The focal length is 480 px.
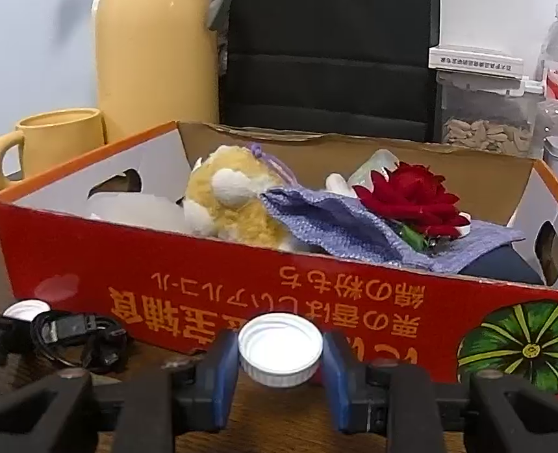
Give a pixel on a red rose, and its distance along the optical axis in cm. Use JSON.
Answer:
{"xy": [412, 197], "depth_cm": 23.2}

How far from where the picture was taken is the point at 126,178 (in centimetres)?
36.8

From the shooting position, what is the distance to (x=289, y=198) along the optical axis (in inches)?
8.97

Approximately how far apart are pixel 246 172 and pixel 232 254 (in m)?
0.064

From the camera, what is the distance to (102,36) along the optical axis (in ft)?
1.534

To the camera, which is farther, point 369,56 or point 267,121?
point 267,121

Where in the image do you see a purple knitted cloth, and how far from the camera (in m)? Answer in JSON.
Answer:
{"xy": [332, 220], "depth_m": 0.216}

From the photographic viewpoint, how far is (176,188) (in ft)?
1.408

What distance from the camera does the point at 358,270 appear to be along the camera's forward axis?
184 millimetres

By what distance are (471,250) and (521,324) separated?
61 mm

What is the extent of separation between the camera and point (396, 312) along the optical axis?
186mm

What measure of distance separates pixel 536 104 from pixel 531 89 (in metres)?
0.023

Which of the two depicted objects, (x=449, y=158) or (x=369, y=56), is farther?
(x=369, y=56)

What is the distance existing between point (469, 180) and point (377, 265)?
0.233 m

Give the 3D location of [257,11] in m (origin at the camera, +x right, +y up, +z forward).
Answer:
(-0.027, 0.266, 0.555)

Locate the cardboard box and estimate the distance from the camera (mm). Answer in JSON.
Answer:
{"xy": [214, 278], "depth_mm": 208}

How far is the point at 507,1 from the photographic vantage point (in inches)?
20.51

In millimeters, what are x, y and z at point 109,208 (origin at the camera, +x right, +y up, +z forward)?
(-107, 11, 292)

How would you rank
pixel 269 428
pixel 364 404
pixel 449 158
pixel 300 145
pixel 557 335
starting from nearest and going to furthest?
pixel 364 404 → pixel 557 335 → pixel 269 428 → pixel 449 158 → pixel 300 145

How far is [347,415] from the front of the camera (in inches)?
3.74

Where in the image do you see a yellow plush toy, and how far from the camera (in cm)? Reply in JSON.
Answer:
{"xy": [230, 201], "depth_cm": 25.1}

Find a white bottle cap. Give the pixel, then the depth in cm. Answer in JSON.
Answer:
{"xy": [280, 350], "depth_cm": 13.5}
